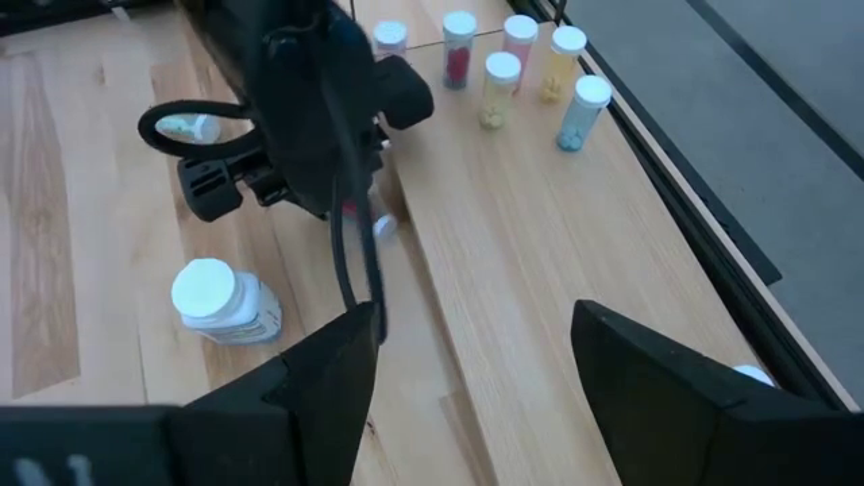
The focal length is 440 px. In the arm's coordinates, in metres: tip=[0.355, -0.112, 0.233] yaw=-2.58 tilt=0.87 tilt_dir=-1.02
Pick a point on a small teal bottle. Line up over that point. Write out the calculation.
Small teal bottle: at (591, 96)
Where the gripper would land: (451, 433)
Error right in the image ≈ 0.100 m
Error up in the image ≈ 0.209 m
Image right, in the arm's axes = (cos(yaw), sin(yaw)) = (cos(-2.58), sin(-2.58)) = (-0.846, -0.533)
Image up, in the arm's axes = (-sin(yaw), cos(yaw)) = (0.533, -0.846)
Move = error right × image right + error up × image up = 0.100 × (-0.846, -0.533) + 0.209 × (0.533, -0.846) = (0.027, -0.230) m
New position = tip + move = (0.355, -0.112) + (0.027, -0.230) = (0.382, -0.342) m
Distance to move = √(0.027² + (-0.230)²) = 0.232 m
Lined up before moving (within 0.02 m)? 0.232 ≥ 0.02, so no
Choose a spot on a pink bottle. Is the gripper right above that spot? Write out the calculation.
Pink bottle: at (520, 26)
Where the gripper would land: (451, 433)
Error right in the image ≈ 0.053 m
Error up in the image ≈ 0.278 m
Image right, in the arm's axes = (cos(yaw), sin(yaw)) = (cos(-2.58), sin(-2.58)) = (-0.846, -0.533)
Image up, in the arm's axes = (-sin(yaw), cos(yaw)) = (0.533, -0.846)
Move = error right × image right + error up × image up = 0.053 × (-0.846, -0.533) + 0.278 × (0.533, -0.846) = (0.103, -0.263) m
New position = tip + move = (0.355, -0.112) + (0.103, -0.263) = (0.458, -0.375) m
Distance to move = √(0.103² + (-0.263)²) = 0.282 m
Lined up (within 0.02 m)? 0.282 ≥ 0.02, so no
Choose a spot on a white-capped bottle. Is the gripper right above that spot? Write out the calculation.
White-capped bottle: at (226, 304)
Where the gripper would land: (451, 433)
Error right in the image ≈ -0.141 m
Error up in the image ≈ 0.063 m
Image right, in the arm's axes = (cos(yaw), sin(yaw)) = (cos(-2.58), sin(-2.58)) = (-0.846, -0.533)
Image up, in the arm's axes = (-sin(yaw), cos(yaw)) = (0.533, -0.846)
Move = error right × image right + error up × image up = -0.141 × (-0.846, -0.533) + 0.063 × (0.533, -0.846) = (0.153, 0.022) m
New position = tip + move = (0.355, -0.112) + (0.153, 0.022) = (0.508, -0.090) m
Distance to move = √(0.153² + 0.022²) = 0.155 m
Lined up (within 0.02 m)? 0.155 ≥ 0.02, so no
